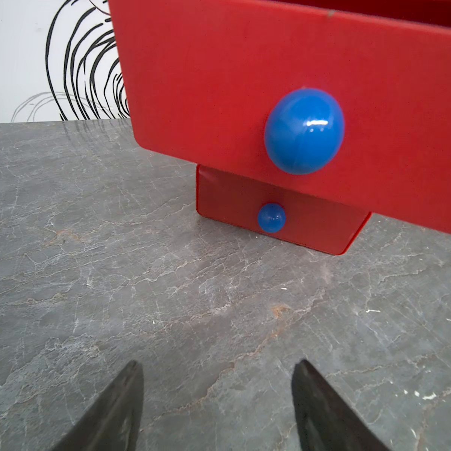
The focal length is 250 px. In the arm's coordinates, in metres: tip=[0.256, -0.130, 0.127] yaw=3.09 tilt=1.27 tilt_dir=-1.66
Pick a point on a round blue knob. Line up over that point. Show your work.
Round blue knob: at (305, 124)
Spot straight below the gripper: (196, 434)
Error right in the picture ≈ 0.025 m
Error up in the picture ≈ 0.058 m
Picture right, in the arm's axes = (cos(yaw), sin(yaw)) = (cos(3.09), sin(3.09)) = (-0.999, 0.052)
Picture up, in the arm's axes = (-sin(yaw), cos(yaw)) = (-0.052, -0.999)
Move = error right × picture right + error up × picture up = 0.025 × (-0.999, 0.052) + 0.058 × (-0.052, -0.999) = (-0.028, -0.057) m
Goal = tip + move = (0.256, -0.130) + (-0.028, -0.057) = (0.228, -0.187) m
Distance to move = √((-0.028)² + (-0.057)²) = 0.064 m
Lined up before moving (within 0.02 m)? 0.064 ≥ 0.02, so no
